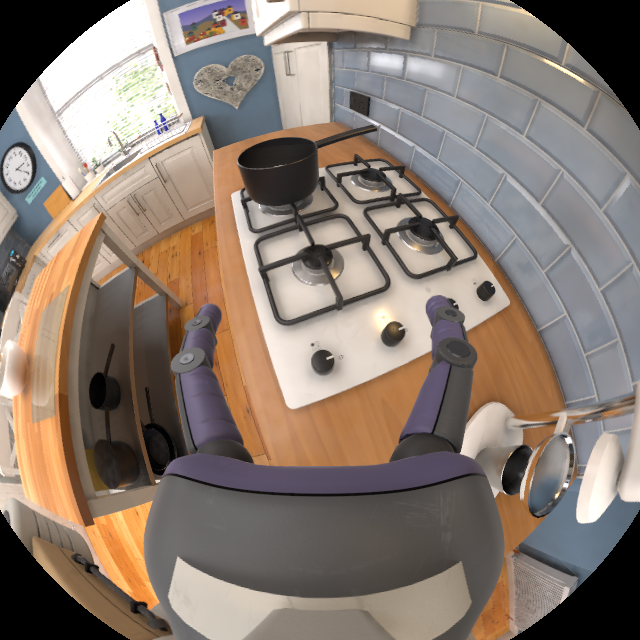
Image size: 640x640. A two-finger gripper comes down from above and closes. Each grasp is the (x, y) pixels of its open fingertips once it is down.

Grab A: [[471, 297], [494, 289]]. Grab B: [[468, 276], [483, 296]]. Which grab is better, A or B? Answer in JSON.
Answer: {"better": "A", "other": "finger_hits_object"}

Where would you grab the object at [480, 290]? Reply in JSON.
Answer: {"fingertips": [[475, 283], [491, 303]]}

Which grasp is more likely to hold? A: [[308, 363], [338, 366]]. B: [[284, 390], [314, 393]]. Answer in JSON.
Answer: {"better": "A", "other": "misses"}

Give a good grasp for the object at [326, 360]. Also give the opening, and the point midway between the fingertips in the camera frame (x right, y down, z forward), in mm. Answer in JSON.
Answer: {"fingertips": [[305, 364], [340, 364]], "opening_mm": 53, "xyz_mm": [5, 68, 336]}

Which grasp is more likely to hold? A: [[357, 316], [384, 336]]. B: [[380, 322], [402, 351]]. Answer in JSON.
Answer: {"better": "B", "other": "finger_hits_object"}

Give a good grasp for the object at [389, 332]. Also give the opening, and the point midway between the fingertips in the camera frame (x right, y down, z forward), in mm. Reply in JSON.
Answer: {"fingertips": [[378, 325], [404, 346]], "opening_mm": 55, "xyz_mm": [116, 26, 349]}

